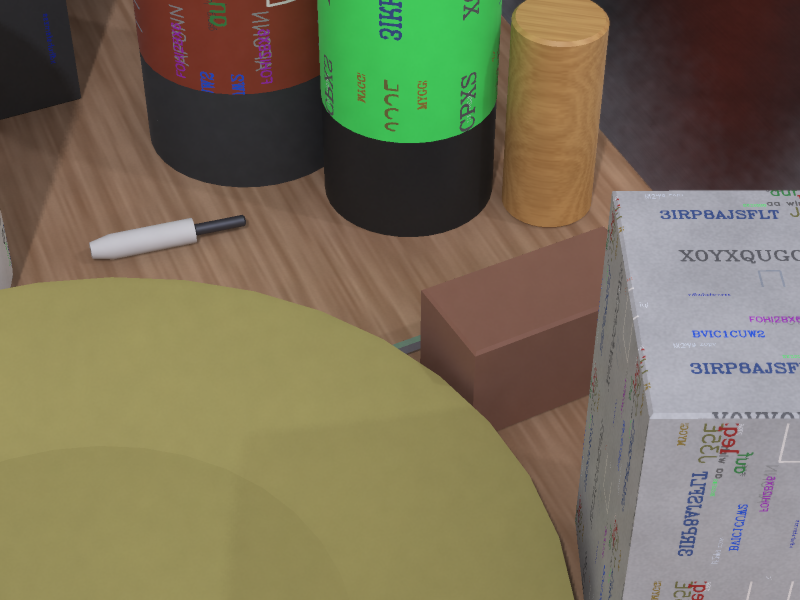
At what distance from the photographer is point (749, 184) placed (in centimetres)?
157.6

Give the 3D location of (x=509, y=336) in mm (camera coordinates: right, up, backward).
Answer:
(31, -10, -463)

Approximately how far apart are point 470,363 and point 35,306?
0.138 meters

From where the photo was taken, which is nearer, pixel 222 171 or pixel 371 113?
pixel 371 113

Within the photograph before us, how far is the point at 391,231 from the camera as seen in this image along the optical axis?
55.4 cm

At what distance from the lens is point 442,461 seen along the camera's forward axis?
1.491 ft

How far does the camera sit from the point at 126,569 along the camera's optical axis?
1.449ft

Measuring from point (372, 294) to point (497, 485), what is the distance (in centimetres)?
10.9

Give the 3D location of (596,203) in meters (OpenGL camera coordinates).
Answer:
(0.069, 0.034, -0.569)

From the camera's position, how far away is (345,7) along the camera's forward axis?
50.3cm

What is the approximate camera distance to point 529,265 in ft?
1.597

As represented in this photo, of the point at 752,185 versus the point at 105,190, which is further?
the point at 752,185

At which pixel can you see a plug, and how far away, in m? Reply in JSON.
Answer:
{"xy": [158, 237], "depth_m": 0.543}

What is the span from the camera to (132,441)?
1.564 feet

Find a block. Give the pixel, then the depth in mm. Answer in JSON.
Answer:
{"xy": [518, 329], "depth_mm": 466}

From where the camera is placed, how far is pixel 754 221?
0.371 m

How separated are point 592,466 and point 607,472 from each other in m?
0.030

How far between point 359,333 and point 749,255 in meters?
0.156
